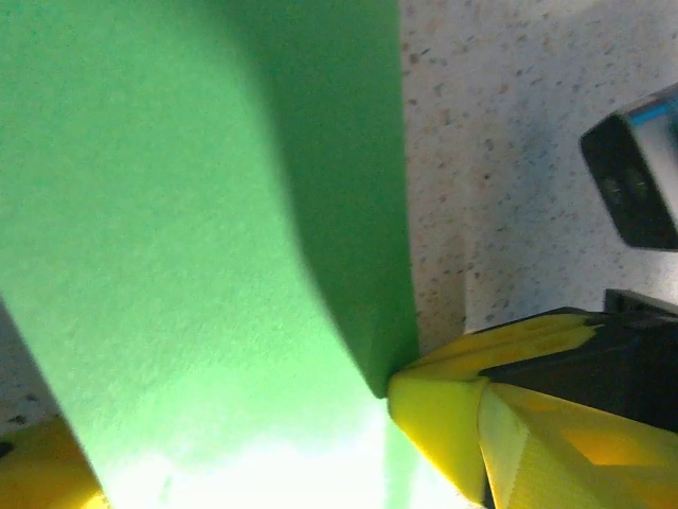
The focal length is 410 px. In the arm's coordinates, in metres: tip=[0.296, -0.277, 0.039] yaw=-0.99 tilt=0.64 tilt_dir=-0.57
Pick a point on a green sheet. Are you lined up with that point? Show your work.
Green sheet: pixel (206, 288)
Where the gripper would land if lowered vertically: (290, 358)
Offset right in the picture ≈ -0.022 m
Offset up in the picture ≈ 0.024 m
Picture right, in the arm's axes = (cos(yaw), sin(yaw)) = (cos(-0.99), sin(-0.99)) = (0.549, -0.836)
Picture up, in the arm's axes = (-sin(yaw), cos(yaw)) = (0.836, 0.549)
Move = offset right * picture right + offset up * picture up = -0.022 * (0.549, -0.836) + 0.024 * (0.836, 0.549) = (0.008, 0.032) m
Target = tip + move = (0.296, -0.277) + (0.008, 0.032) = (0.304, -0.245) m
Distance to move = sqrt(0.008^2 + 0.032^2) = 0.033 m
Lined up (within 0.02 m)? 0.033 >= 0.02, so no
